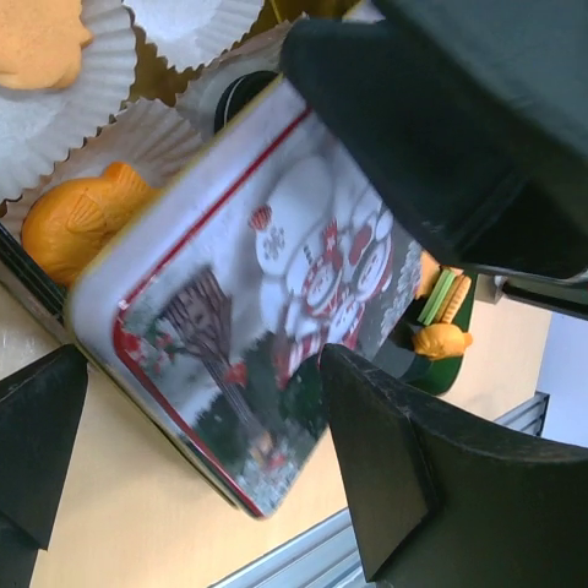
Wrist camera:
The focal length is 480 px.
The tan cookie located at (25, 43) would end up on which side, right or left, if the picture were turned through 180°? right
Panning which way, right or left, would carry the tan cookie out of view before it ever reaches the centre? right
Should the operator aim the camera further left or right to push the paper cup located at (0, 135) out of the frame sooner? right
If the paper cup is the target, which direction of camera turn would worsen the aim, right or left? right
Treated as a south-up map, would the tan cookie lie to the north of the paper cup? no
